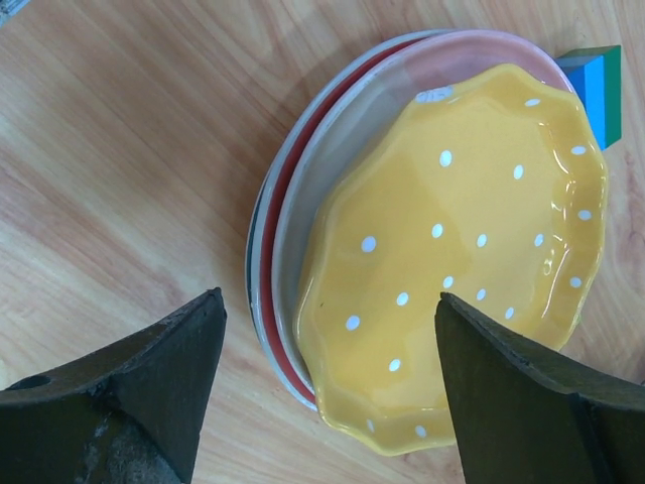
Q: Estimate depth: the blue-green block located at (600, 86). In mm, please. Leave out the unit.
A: 271
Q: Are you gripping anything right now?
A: No, nothing appears to be gripped
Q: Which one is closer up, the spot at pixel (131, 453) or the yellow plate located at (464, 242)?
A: spot at pixel (131, 453)
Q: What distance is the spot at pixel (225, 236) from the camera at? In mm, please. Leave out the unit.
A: 210
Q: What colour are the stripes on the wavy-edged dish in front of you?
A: The wavy-edged dish has white dots, not stripes.
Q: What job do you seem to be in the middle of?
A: Stacking or unstacking dishes
